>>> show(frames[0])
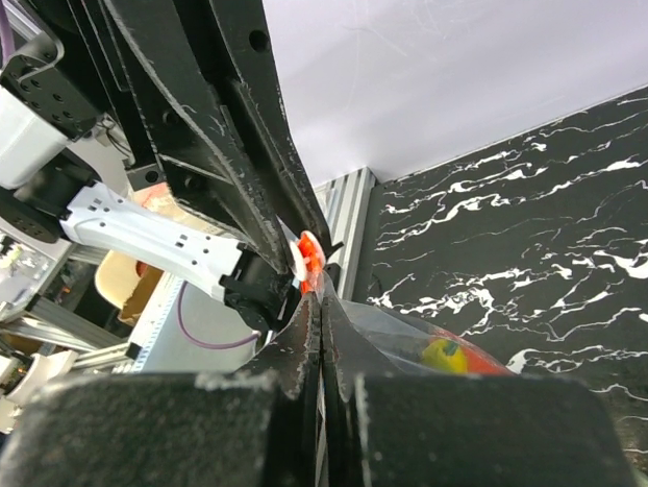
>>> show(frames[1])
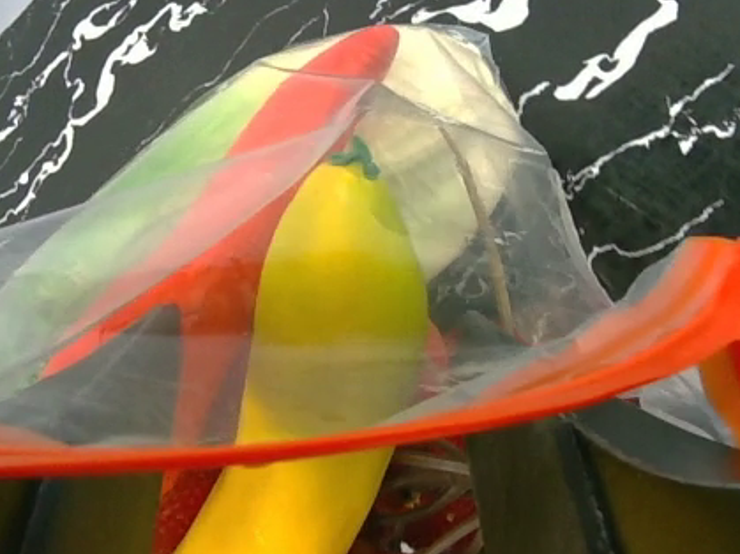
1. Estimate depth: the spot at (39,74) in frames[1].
Around 39.0 cm
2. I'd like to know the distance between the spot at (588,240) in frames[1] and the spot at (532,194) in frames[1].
Around 2.5 cm
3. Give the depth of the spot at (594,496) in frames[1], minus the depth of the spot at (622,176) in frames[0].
-33.4 cm
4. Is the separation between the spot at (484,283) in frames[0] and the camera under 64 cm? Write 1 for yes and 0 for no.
1
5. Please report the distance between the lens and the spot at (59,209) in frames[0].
Around 43.9 cm
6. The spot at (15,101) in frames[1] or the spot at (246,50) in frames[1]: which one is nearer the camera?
The spot at (246,50) in frames[1]
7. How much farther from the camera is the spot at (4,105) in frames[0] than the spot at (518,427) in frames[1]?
19.4 cm
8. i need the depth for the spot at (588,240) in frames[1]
Around 24.6 cm
